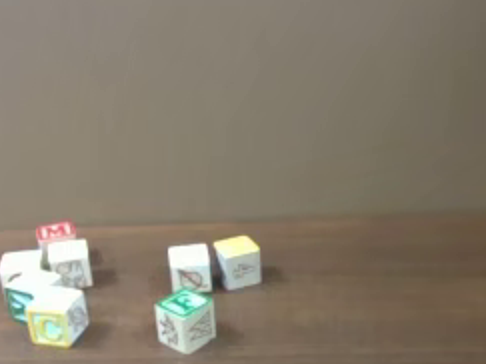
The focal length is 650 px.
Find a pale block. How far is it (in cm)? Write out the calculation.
Position in the image: (185, 311)
Edge pixels: (180, 291), (190, 352)
Span in the image = √((190 − 180)² + (352 − 291)²) = 62 px
Actual span ≈ 4.2 cm
Depth = focal length × actual span ÷ span in the image = 650 × 4.2 ÷ 62 = 44.0 cm
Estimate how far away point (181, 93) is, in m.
0.587
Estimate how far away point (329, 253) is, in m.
0.569
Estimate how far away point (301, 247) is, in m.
0.583
